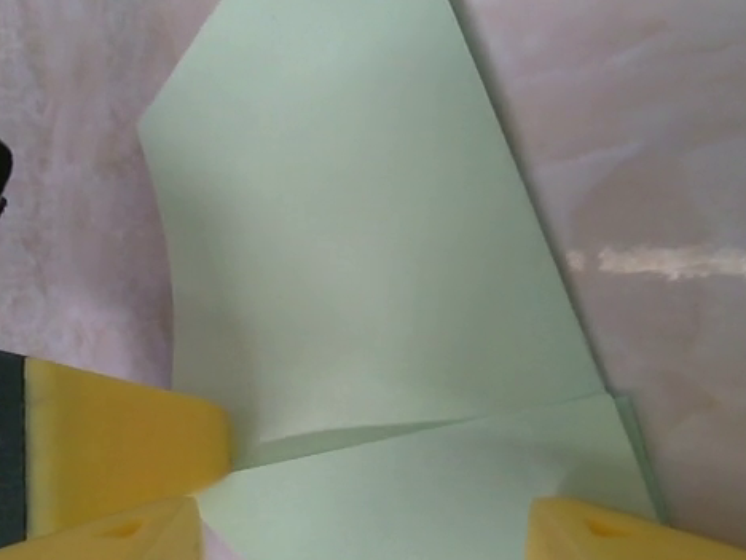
**Question:** What's the left/right, up/down, in/out move that gets the jaws onto the paper at (346, 252) (cm)? A rough figure will do. Reply in plain English.
**Answer:** To touch the paper at (346, 252), the robot must shift its gripper 0 cm left, 2 cm up and 5 cm forward.

